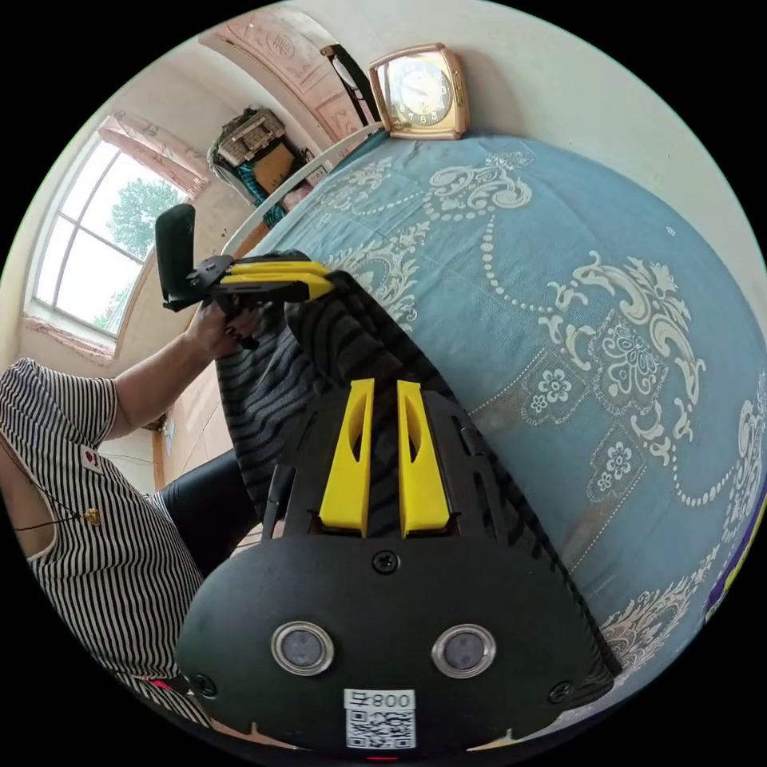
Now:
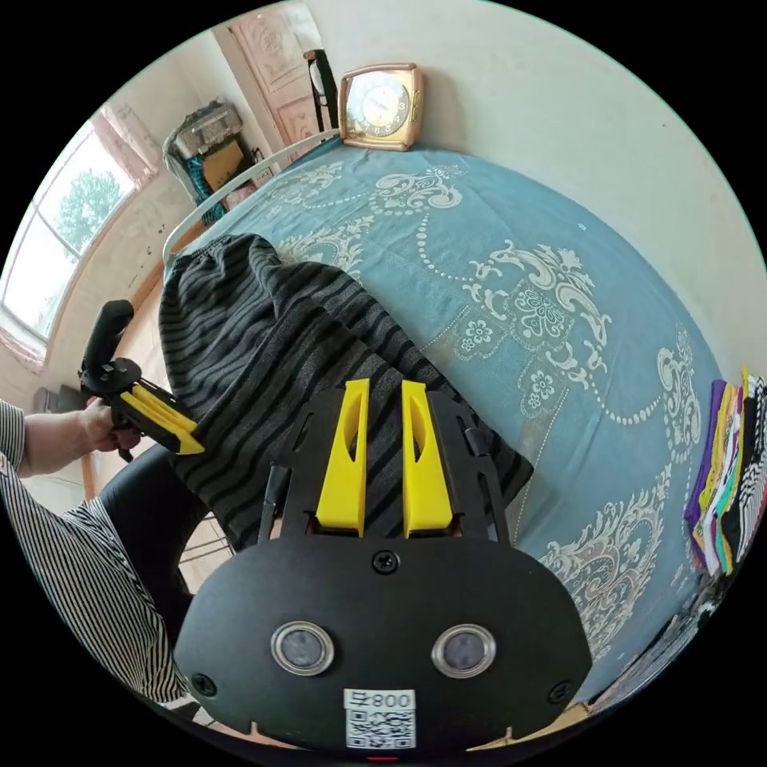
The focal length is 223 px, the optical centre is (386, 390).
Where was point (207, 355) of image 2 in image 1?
[258, 384]
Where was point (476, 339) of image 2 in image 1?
[550, 396]
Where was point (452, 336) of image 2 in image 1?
[521, 391]
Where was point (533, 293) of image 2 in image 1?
[624, 330]
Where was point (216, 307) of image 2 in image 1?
[266, 333]
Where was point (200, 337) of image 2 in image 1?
[252, 366]
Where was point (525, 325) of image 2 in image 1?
[612, 378]
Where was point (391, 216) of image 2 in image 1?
[450, 222]
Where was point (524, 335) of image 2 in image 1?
[609, 392]
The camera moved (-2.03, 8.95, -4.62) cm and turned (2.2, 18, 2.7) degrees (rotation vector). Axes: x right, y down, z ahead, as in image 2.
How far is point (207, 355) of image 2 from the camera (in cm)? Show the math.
In image 1: (258, 384)
Lens distortion: too large to triangulate
Estimated depth ≈ 36.1 cm
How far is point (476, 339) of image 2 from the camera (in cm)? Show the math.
In image 1: (550, 396)
Lens distortion: too large to triangulate
Estimated depth ≈ 32.6 cm
